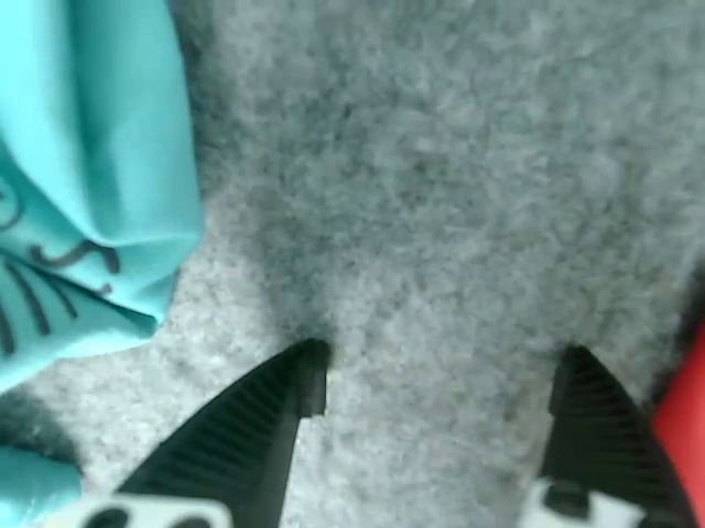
How far does the surface at (196,483) lie from the point of view of this shot? No need to be exact.
~82 millimetres
Along the viewing direction, how far away is the surface at (430,174)? No need to be exact.
~97 millimetres
From this vantage point, how far off is the surface at (381,283)? No need to be exact.
~111 millimetres
What depth would a depth sensor at the camera report for the surface at (437,142)? No need to be exact.
~93 millimetres
